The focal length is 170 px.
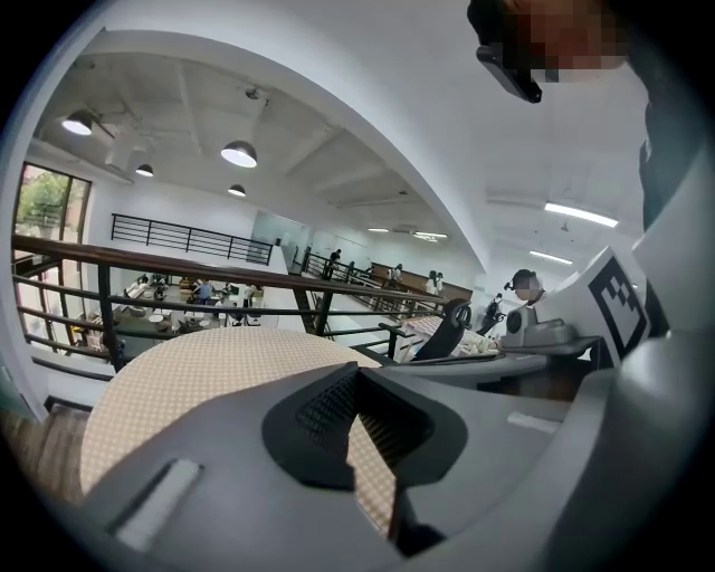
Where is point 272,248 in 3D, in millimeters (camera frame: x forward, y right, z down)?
(6836, -3746, -1542)

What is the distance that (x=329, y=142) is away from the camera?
3.532m

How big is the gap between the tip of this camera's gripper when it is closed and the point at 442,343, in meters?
1.105

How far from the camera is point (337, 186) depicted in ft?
19.476

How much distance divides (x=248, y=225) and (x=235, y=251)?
1243 millimetres

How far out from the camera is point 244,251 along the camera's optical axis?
617.2 cm

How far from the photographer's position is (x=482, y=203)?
3533 mm

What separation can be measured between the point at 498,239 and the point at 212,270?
7.900 metres

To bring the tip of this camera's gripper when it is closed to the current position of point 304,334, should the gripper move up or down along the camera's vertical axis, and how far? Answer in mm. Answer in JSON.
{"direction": "down", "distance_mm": 225}

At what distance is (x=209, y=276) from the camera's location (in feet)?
2.367

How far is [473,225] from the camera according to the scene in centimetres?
323.3

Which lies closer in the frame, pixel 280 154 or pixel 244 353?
pixel 244 353

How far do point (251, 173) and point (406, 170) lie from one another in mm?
6421

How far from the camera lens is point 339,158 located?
417.3cm

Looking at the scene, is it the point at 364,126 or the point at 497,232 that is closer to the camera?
the point at 364,126

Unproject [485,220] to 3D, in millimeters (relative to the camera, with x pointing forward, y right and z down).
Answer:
(4116, 3788, -1873)

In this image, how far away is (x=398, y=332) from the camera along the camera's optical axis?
1.452 meters

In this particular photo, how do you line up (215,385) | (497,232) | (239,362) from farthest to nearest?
(497,232) > (239,362) > (215,385)

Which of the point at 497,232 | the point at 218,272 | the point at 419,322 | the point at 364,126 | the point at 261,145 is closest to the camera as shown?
the point at 218,272

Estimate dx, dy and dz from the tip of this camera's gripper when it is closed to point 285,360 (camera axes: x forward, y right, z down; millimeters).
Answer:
(509, -301, 259)

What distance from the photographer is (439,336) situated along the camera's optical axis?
1.090m

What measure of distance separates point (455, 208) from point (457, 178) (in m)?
0.564

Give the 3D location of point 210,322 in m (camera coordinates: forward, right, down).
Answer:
(5.247, -5.723, 1.510)

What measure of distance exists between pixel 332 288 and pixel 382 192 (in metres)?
5.657

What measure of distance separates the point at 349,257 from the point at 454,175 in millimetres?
6169

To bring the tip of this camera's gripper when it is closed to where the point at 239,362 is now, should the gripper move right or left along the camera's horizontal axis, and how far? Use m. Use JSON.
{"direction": "left", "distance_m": 0.440}

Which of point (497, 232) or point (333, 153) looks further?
point (497, 232)
